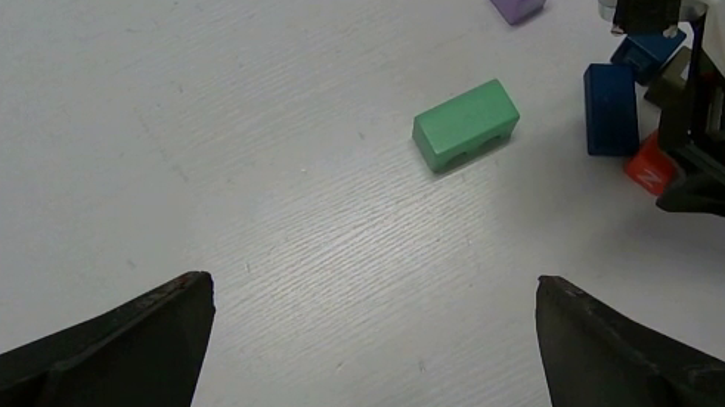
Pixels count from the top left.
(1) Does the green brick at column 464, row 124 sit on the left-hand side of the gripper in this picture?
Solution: no
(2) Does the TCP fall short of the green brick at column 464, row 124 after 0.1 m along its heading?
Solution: yes
